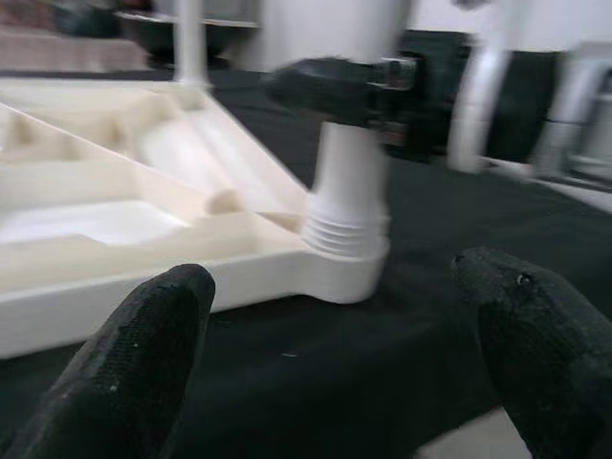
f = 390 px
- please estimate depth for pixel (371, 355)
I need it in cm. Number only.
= 21.3
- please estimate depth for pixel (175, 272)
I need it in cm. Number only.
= 9.0
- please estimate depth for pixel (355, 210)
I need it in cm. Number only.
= 22.3
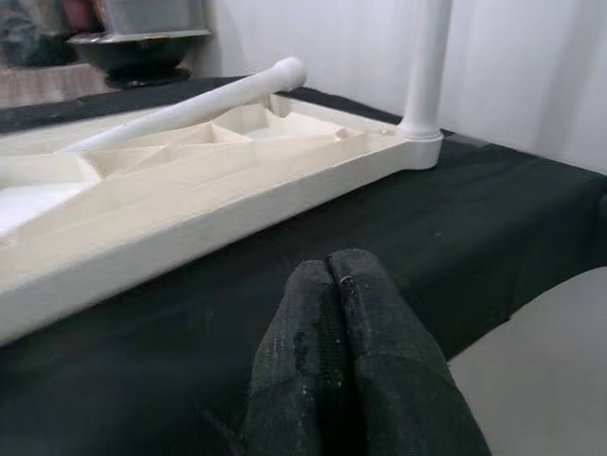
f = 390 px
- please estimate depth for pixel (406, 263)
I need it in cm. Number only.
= 30.1
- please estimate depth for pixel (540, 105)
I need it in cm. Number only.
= 50.4
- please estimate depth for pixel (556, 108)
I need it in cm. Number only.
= 49.0
